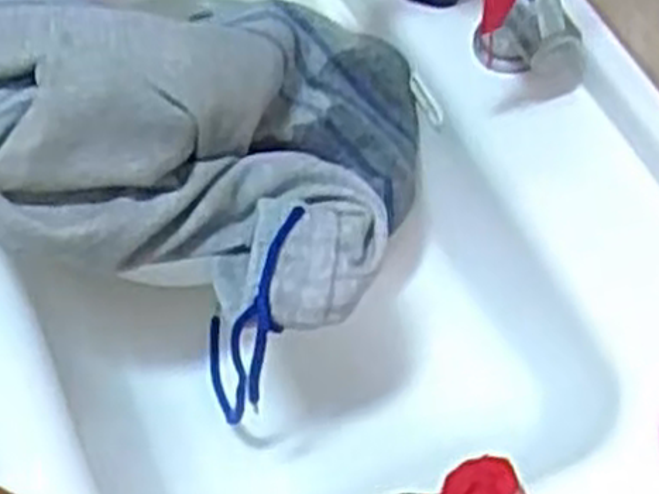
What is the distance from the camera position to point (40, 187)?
2.068 feet

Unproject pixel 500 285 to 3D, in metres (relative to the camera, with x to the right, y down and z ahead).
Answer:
(0.125, 0.028, 0.815)

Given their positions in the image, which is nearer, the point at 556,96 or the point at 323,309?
the point at 323,309

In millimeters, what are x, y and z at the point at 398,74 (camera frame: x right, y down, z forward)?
(52, -129, 836)

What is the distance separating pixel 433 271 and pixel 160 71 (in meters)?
0.293

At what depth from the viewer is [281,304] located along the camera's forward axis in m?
0.641

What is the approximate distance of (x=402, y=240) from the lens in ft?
2.872

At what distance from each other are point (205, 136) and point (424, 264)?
25.2 cm

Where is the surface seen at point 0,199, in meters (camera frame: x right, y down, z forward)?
(-0.178, -0.025, 0.615)

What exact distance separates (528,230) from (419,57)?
0.165 metres

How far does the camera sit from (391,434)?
793 mm

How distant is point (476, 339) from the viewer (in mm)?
808

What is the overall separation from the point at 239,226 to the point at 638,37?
12.21 inches

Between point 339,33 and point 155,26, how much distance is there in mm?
173

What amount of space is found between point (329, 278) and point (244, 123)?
0.121m

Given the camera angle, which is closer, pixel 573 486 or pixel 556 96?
pixel 573 486

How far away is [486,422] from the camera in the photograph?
0.769 m

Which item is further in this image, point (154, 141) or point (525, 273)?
point (525, 273)

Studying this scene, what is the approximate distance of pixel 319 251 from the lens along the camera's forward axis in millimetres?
652

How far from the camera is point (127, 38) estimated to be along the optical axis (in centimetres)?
67.9

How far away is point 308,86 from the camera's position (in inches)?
32.11
